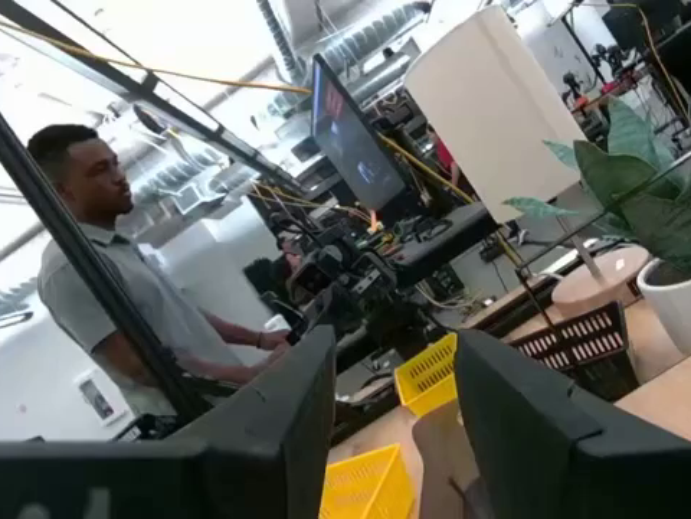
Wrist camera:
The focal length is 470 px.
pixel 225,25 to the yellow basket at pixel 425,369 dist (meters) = 3.27
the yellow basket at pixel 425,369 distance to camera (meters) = 0.72
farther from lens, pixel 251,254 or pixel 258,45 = pixel 251,254
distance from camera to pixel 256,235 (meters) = 4.41
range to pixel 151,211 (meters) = 4.10
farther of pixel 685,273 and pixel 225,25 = pixel 225,25
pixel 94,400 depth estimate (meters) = 3.53
